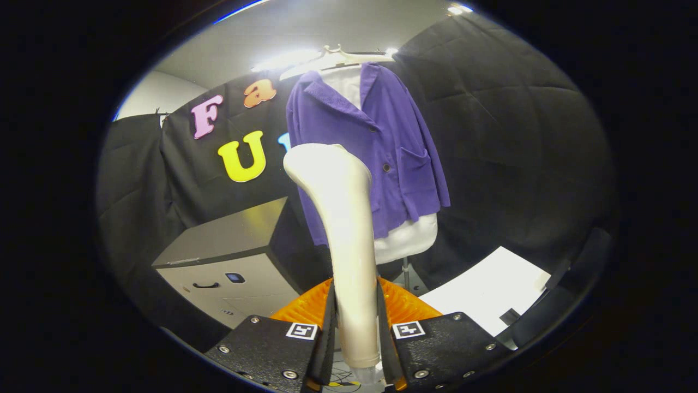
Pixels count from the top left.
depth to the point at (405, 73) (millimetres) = 894
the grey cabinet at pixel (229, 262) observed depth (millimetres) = 282
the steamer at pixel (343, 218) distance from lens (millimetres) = 130
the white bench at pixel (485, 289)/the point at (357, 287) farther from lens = white bench at pixel (485, 289)
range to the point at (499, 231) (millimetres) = 647
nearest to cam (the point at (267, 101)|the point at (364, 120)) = point at (364, 120)
